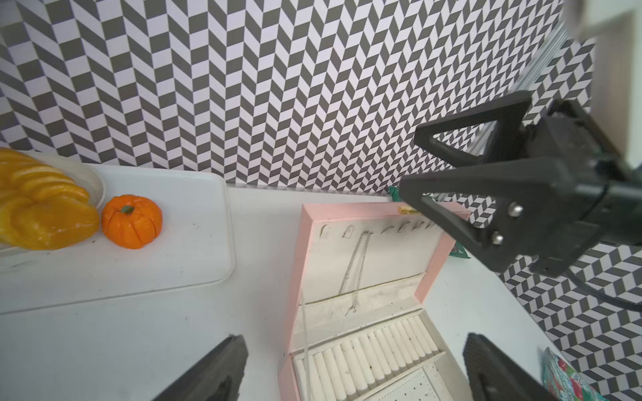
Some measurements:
Pixel (339,357) lies at roughly 0.292m from the camera.
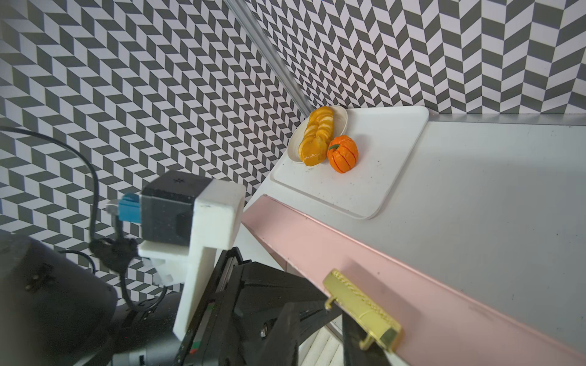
Pixel (449,109) lies at roughly 0.386m from the camera.
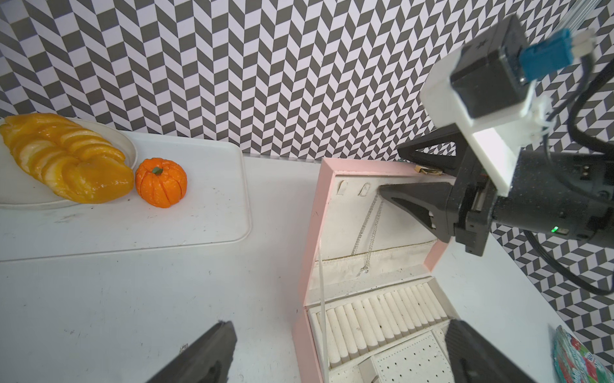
Pixel (317,241) lies at roughly 0.233m from the camera.
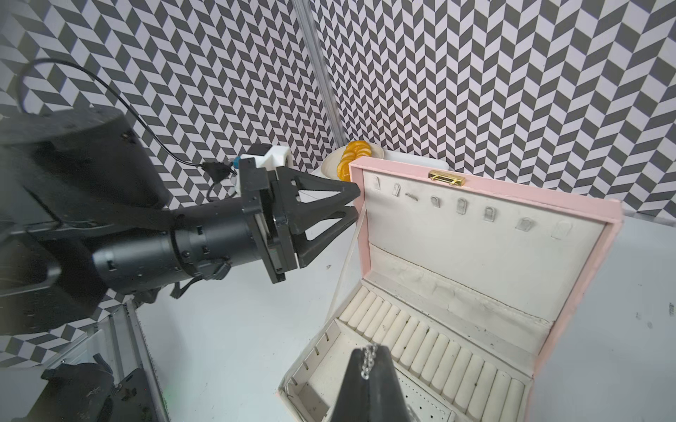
Pixel (561,307) lies at roughly 0.209m from the camera.
